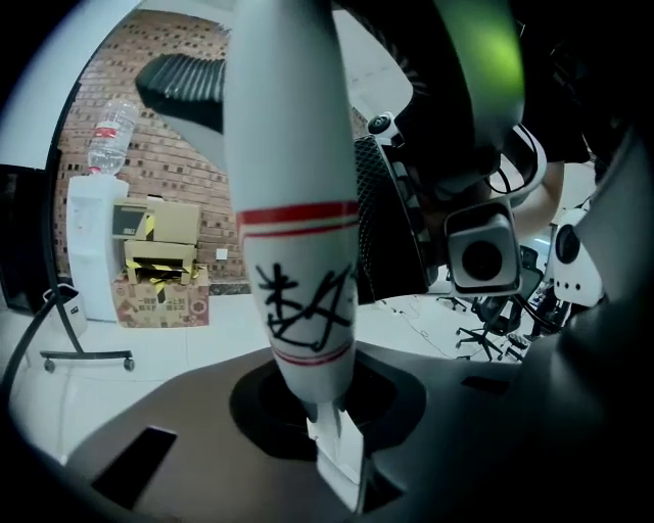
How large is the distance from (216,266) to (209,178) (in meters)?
0.726

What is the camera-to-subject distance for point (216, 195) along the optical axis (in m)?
1.030

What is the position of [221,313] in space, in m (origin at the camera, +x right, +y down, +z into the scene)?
(-0.794, 0.454, 1.046)

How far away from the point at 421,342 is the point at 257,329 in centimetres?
149.8

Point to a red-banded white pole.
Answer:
(297, 203)

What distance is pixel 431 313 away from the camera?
6.595ft

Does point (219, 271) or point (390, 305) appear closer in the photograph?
point (219, 271)

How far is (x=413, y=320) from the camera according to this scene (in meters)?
1.689

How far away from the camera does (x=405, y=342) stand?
3.988 feet

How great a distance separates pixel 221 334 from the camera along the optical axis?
0.849m

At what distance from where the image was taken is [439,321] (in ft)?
5.812

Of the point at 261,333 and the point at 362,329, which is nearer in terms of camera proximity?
the point at 261,333

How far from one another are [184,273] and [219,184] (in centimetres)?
73.0

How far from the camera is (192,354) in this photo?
617 mm

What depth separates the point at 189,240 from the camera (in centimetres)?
74.2

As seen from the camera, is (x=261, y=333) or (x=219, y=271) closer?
(x=261, y=333)

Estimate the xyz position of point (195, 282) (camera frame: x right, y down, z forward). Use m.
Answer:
(-0.792, 0.169, 0.800)

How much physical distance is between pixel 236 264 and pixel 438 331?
2356 mm
